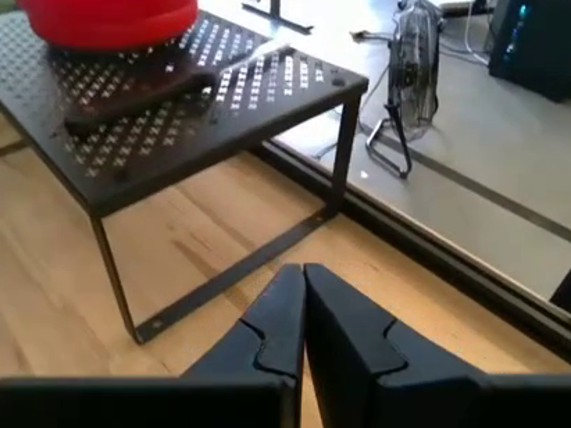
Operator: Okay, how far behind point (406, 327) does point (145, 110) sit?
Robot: 21.1 cm
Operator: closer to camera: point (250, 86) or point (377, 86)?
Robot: point (250, 86)
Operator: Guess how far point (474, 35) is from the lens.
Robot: 304.4 cm
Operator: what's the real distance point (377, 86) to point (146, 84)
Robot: 228.7 cm
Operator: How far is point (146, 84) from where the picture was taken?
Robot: 31.5 cm
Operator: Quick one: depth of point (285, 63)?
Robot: 34.7 cm
